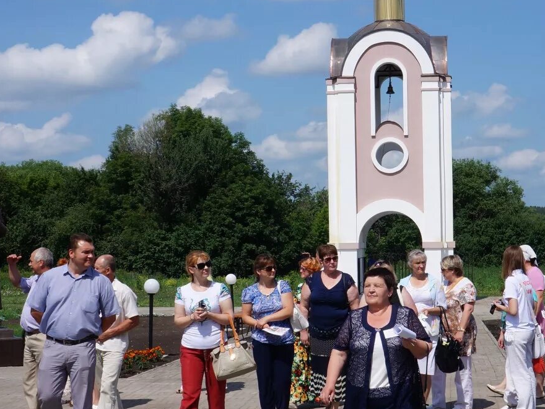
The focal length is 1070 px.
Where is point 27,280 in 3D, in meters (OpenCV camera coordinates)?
(-2.61, 0.81, 11.49)

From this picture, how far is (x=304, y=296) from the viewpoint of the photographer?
10.9 meters

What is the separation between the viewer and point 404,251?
38.7 m

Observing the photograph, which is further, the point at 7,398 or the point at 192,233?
the point at 192,233

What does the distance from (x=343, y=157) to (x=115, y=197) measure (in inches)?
1783

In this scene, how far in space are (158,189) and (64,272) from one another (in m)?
59.2

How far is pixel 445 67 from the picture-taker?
27.1 meters

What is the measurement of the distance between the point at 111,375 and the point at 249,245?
170 ft

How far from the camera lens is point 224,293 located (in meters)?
9.36

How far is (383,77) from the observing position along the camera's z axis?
2770 cm

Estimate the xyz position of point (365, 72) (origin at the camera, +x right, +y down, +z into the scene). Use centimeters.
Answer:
(236, -334, 2693)

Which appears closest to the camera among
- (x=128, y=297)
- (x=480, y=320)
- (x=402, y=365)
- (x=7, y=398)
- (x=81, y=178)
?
(x=402, y=365)

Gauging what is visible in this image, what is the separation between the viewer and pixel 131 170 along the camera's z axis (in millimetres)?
70602

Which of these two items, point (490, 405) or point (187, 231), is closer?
point (490, 405)

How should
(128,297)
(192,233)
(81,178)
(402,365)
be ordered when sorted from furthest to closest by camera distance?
(81,178) → (192,233) → (128,297) → (402,365)

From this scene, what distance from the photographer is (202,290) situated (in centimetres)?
932

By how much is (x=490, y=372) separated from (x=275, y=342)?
6244mm

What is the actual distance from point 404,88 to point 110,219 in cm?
4611

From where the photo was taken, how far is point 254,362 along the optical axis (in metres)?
9.75

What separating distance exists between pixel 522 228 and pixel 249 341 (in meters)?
52.5

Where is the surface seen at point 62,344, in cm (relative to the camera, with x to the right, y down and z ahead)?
(-169, 113, 868)

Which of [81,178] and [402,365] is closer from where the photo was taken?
[402,365]

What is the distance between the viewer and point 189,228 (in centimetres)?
6461
